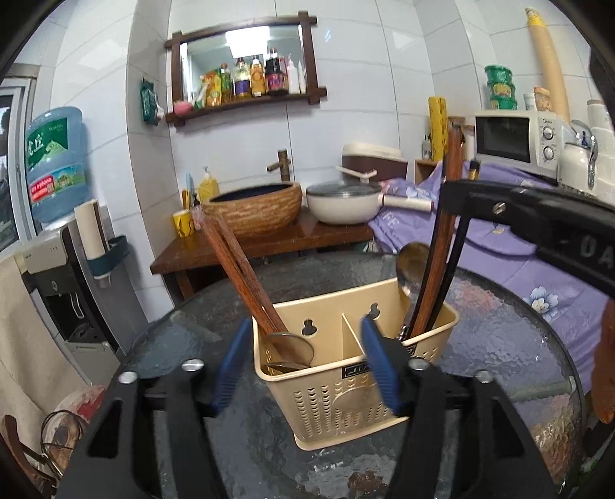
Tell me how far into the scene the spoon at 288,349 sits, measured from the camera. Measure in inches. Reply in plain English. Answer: Maybe 7.3 inches.
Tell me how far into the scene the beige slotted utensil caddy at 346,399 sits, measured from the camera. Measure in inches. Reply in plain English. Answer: Maybe 5.9 inches.
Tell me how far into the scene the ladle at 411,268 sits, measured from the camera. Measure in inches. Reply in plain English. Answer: Maybe 7.0 inches.
